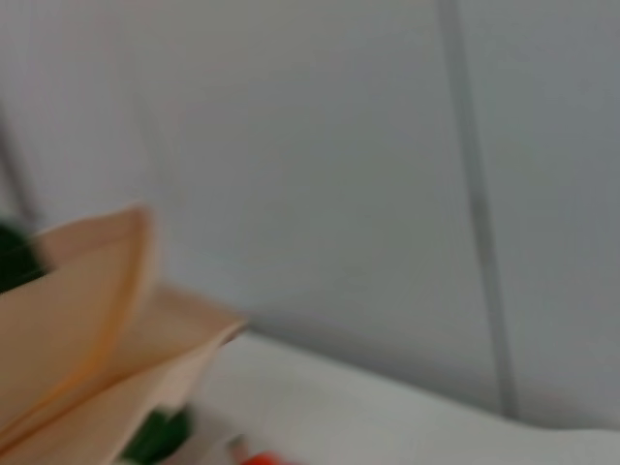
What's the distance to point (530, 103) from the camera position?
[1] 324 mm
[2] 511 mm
[1]
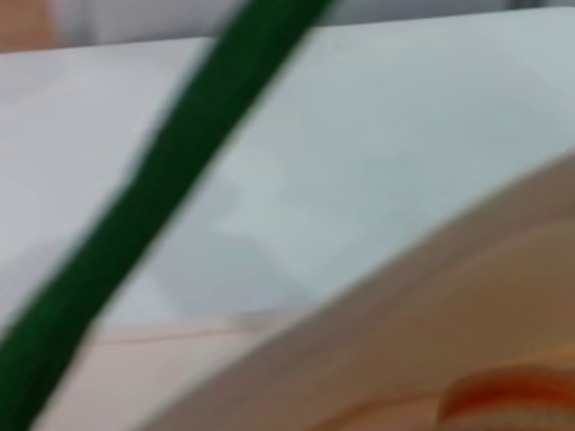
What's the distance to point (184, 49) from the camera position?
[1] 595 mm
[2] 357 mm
[1]
